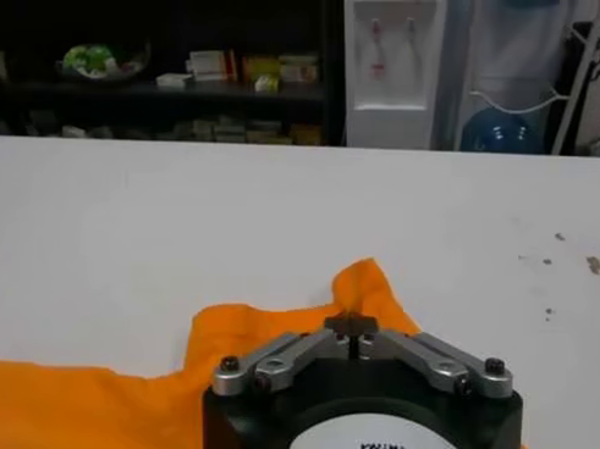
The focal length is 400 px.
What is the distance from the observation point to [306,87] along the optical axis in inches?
61.34

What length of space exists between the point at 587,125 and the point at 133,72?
1.861 meters

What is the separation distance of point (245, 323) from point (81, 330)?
101 millimetres

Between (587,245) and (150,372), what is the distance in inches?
11.84

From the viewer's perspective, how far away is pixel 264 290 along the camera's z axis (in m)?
0.269

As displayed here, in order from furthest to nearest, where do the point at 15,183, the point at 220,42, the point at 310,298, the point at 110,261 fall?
the point at 220,42, the point at 15,183, the point at 110,261, the point at 310,298

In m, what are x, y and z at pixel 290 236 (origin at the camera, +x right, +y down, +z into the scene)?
(-0.007, 0.009, 0.311)

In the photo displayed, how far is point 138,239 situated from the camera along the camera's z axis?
1.062ft

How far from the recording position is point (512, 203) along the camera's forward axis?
1.046 feet

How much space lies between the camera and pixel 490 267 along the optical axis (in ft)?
0.872

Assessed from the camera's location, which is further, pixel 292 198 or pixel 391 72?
pixel 391 72

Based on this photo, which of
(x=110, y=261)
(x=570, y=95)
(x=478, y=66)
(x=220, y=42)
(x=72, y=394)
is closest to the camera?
(x=72, y=394)

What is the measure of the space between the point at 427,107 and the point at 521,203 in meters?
1.102

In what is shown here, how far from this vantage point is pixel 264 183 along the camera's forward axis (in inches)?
14.70

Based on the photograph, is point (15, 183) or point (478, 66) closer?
point (15, 183)

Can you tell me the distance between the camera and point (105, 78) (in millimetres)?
1632

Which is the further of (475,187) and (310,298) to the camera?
(475,187)

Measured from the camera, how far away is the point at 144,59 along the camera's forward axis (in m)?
1.762

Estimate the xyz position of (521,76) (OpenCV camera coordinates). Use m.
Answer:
(0.864, -0.579, 1.512)

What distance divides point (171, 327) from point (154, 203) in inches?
5.74

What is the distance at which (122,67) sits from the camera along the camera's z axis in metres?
1.669

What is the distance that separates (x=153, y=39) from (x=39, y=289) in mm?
1778

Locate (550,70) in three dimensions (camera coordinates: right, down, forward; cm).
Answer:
(95.0, -58.6, 145.9)
